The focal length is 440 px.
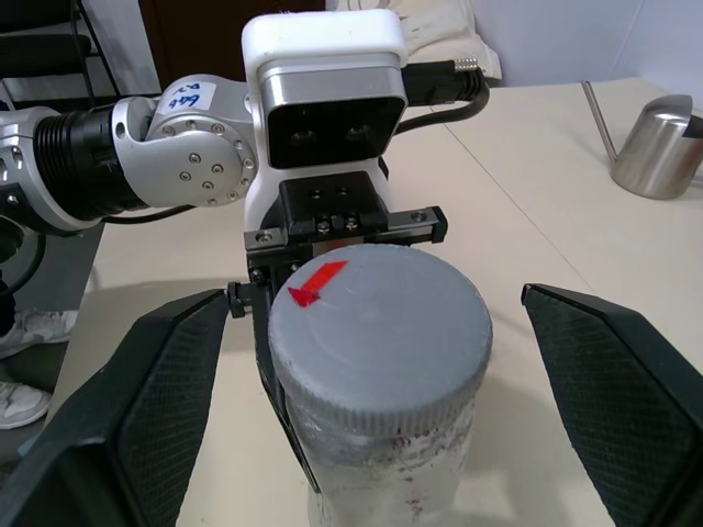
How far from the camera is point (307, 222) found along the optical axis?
14.8cm

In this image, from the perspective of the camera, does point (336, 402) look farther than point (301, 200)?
No

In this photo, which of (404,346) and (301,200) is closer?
(404,346)

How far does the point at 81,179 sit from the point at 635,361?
0.802 ft

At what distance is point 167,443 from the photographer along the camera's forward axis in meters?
0.07

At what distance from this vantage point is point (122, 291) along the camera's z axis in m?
0.36

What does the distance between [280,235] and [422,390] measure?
0.09 metres

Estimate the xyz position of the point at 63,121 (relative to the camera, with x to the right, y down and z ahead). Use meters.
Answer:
(-0.145, -0.073, 0.217)

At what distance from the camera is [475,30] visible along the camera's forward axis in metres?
1.10

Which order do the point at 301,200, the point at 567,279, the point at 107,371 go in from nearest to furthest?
the point at 107,371, the point at 301,200, the point at 567,279

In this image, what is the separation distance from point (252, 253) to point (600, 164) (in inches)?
20.74

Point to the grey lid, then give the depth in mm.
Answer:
[379,328], 88 mm

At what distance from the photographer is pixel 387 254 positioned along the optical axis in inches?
4.06

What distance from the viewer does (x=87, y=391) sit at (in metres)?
0.06

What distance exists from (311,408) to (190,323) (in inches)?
1.07

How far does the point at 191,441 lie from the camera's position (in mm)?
78

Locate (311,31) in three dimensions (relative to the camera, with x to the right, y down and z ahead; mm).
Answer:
(-11, -65, 120)

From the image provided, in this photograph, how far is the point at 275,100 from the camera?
0.383 ft
